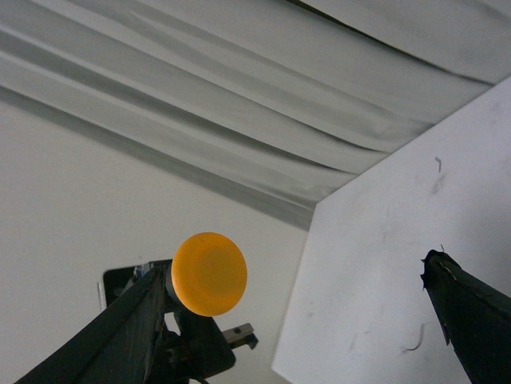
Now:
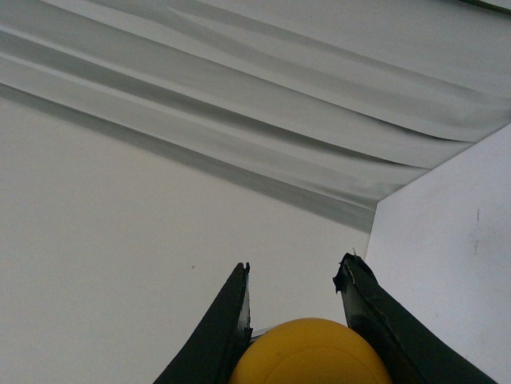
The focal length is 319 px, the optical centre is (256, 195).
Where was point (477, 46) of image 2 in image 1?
[383, 74]
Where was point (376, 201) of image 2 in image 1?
[315, 202]
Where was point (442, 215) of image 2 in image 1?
[364, 213]
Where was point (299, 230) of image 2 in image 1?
[245, 225]
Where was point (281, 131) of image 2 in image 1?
[230, 132]
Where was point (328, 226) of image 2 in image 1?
[271, 223]
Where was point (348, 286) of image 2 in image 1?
on the gripper
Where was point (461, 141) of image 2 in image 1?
[380, 151]
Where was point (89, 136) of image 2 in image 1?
[39, 123]
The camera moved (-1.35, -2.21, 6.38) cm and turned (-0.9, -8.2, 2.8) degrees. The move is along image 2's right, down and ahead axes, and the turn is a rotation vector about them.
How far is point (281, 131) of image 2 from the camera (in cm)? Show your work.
In image 1: (230, 132)
Lens distortion: small
Without the rotation = (230, 132) rotated by (0.9, 8.2, -2.8) degrees = (273, 127)
Parallax in x = 273 - 281 = -8 px, too small to triangulate
Depth ≈ 64.8 cm
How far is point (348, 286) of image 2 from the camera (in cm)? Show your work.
In image 1: it moves with the camera, so can't triangulate
Depth ≈ 8.9 cm
